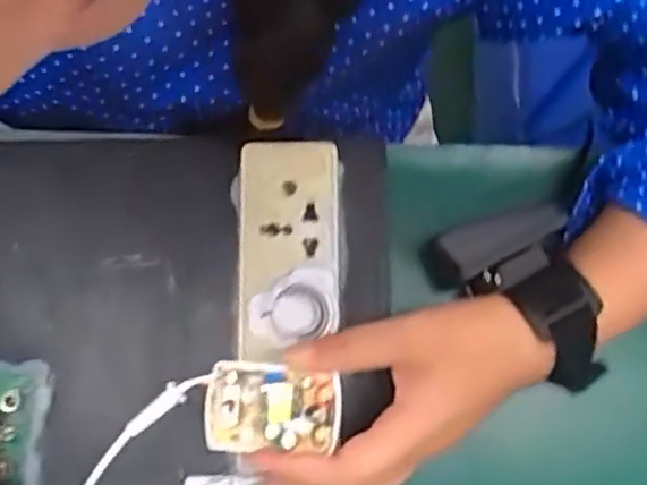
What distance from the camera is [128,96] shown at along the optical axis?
14.86 inches

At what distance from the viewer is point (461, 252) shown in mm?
377

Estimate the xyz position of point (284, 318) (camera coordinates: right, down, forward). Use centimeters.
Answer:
(-1.9, 3.9, 37.5)

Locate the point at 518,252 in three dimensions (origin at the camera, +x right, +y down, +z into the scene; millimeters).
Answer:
(97, 5, 377)

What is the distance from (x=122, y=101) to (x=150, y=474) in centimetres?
19.8

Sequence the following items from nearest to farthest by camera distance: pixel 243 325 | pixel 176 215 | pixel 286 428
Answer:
pixel 286 428 → pixel 243 325 → pixel 176 215

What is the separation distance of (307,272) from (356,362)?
57mm

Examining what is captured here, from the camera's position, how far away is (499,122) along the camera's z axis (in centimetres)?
98.5

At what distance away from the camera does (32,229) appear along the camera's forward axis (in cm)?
42.2

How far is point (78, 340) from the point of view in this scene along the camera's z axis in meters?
0.41

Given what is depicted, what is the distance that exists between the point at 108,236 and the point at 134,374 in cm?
8.1

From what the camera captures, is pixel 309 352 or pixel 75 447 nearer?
pixel 309 352

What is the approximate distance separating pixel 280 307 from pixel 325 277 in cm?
2.8

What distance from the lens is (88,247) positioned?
420 mm

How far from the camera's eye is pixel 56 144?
17.31 inches

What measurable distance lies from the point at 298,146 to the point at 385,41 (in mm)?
81

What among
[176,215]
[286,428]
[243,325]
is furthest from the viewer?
[176,215]

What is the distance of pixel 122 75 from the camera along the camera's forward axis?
359 mm

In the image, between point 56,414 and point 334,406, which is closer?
point 334,406

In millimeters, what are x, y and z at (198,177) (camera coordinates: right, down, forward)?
(-72, -37, 426)

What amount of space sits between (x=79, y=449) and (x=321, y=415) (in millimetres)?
144

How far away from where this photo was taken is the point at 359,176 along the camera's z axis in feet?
1.38

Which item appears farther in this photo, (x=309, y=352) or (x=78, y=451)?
(x=78, y=451)
